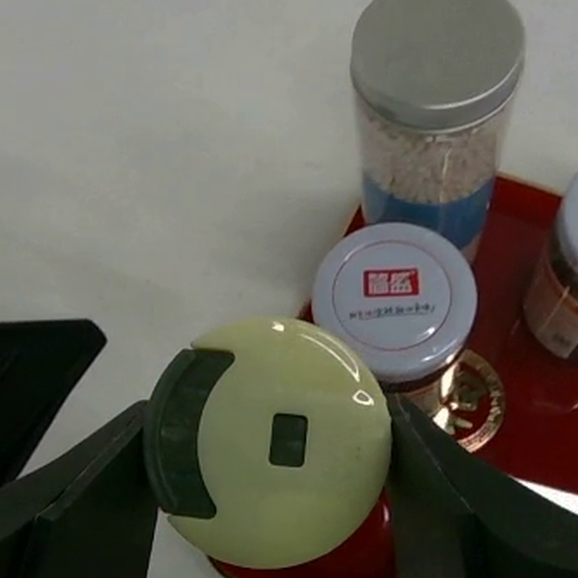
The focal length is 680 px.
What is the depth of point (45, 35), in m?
0.461
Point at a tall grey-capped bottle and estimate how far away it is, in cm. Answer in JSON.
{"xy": [436, 52], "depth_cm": 22.3}
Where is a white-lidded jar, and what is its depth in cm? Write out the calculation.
Position in the image: (393, 300)
Edge pixels: (339, 243), (458, 351)
Apparent span = sqrt((458 - 339)**2 + (351 - 243)**2) = 161 px
Real span ~ 6.1 cm
Depth = focal length * real span / apparent span = 680 * 6.1 / 161 = 25.8 cm
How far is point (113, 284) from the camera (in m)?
0.384
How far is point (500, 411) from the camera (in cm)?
32.8
